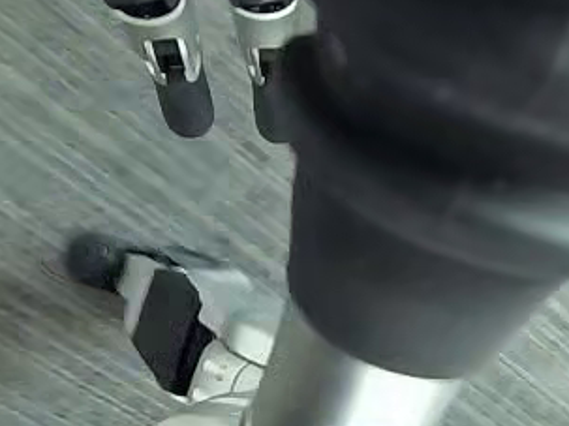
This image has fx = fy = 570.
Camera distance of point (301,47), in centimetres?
7.6 centimetres.
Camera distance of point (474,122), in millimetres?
63 millimetres.
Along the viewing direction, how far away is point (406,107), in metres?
0.066 metres.
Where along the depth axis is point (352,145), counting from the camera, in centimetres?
7.2 centimetres.
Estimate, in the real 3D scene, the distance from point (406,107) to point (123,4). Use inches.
3.6 inches.
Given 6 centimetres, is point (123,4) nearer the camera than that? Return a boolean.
False
